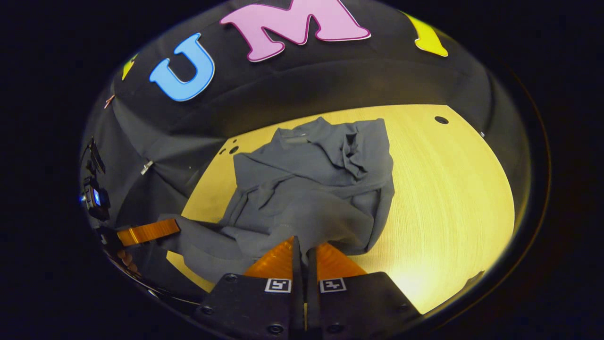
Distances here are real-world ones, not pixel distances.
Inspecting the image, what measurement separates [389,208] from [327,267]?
195mm

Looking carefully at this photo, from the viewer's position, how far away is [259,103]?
0.502 m

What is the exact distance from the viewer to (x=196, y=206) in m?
0.464

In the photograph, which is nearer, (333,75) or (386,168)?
(386,168)

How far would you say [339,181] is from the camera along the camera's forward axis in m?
0.314

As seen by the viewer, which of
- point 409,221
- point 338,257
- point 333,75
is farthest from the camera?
point 333,75

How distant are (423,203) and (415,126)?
11.98 inches

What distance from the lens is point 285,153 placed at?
0.455 metres

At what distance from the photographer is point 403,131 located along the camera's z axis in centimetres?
36.7

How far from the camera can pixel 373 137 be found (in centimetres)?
35.3

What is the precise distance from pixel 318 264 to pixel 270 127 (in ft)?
2.148

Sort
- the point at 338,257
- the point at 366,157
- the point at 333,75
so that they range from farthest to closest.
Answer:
the point at 333,75 > the point at 366,157 > the point at 338,257

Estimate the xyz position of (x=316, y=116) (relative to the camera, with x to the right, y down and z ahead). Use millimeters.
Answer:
(56, -264, 570)

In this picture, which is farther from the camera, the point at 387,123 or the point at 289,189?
the point at 387,123

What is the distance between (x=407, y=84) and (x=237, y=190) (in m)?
0.684

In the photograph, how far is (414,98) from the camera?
39.9cm

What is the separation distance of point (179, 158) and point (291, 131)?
0.718 metres

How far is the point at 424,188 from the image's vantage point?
0.236m

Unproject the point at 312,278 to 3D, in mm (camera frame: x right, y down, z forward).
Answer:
(6, 72, 71)

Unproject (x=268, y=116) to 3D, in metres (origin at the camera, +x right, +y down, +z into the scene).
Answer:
(-0.144, -0.269, 0.578)

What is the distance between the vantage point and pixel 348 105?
1.646ft

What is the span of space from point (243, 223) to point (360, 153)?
13.52 inches

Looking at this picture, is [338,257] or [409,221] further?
[409,221]
